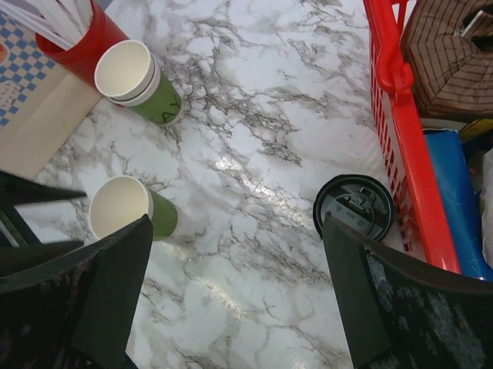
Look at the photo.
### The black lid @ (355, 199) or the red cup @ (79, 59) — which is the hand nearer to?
The black lid

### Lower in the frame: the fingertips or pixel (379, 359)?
Pixel (379, 359)

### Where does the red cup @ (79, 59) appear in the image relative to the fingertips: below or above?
Above

